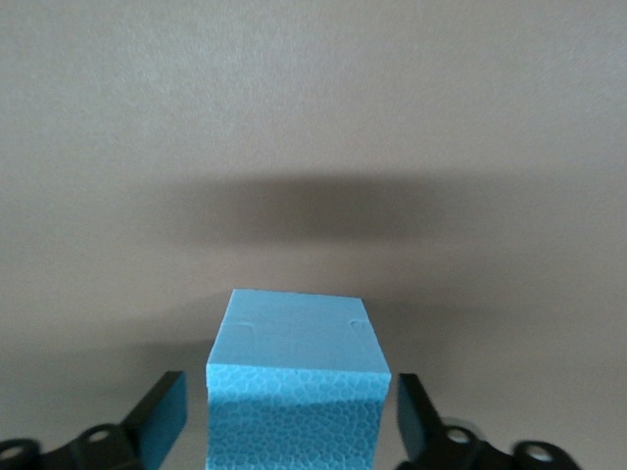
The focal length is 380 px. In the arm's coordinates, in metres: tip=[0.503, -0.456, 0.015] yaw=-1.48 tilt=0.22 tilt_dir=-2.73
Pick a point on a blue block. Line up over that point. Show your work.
Blue block: pixel (299, 372)
Where the gripper would land: (292, 382)
Error right in the picture ≈ 0.003 m
Error up in the picture ≈ 0.030 m
Picture right, in the arm's axes = (cos(yaw), sin(yaw)) = (cos(-1.48), sin(-1.48)) = (0.091, -0.996)
Picture up, in the arm's axes = (-sin(yaw), cos(yaw)) = (0.996, 0.091)
Move = error right × picture right + error up × picture up = 0.003 × (0.091, -0.996) + 0.030 × (0.996, 0.091) = (0.030, 0.000) m
Target = tip + move = (0.503, -0.456) + (0.030, 0.000) = (0.533, -0.456) m
Length of the move = √(0.030² + 0.000²) = 0.030 m
Lined up already (within 0.02 m)? 0.030 ≥ 0.02, so no
